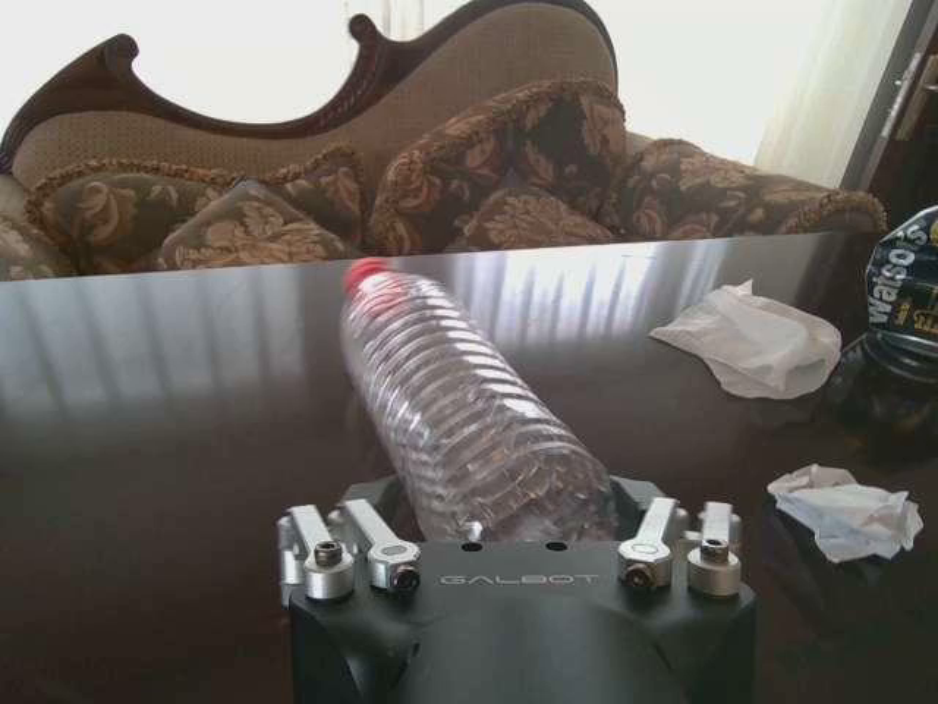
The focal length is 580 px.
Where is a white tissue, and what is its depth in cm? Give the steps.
Pixel: (764, 348)
Endpoints: (688, 308), (823, 381)
Size in the image = √((823 − 688)² + (381 − 308)²) = 153 px
Actual size ≈ 9.4 cm
Distance from the camera = focal length × actual size ÷ size in the image = 580 × 9.4 ÷ 153 = 35.6 cm
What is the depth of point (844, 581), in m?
0.217
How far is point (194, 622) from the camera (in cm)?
19.3
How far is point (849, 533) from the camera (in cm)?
22.0
